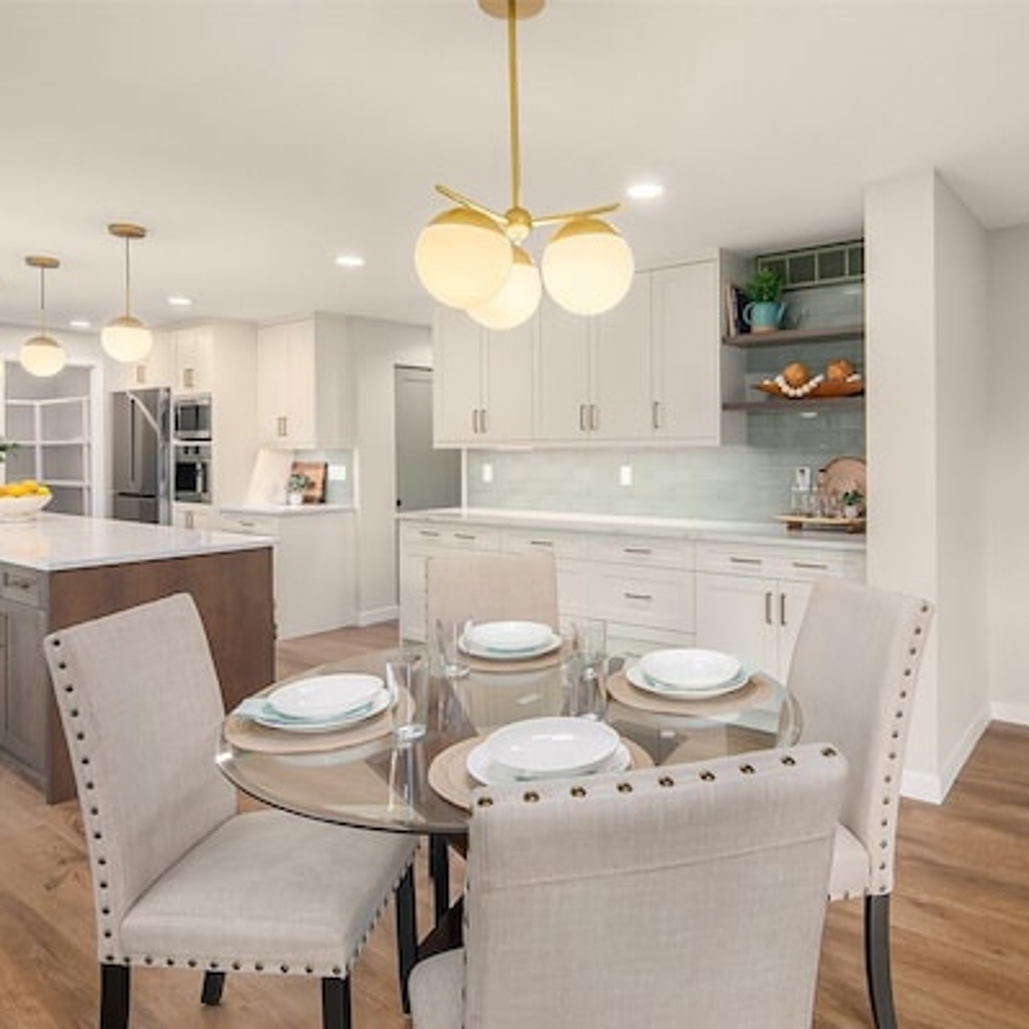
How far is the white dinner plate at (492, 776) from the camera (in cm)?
149.4
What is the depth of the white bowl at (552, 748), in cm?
154.8
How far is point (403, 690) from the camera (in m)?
1.97
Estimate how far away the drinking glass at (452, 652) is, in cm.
227.0
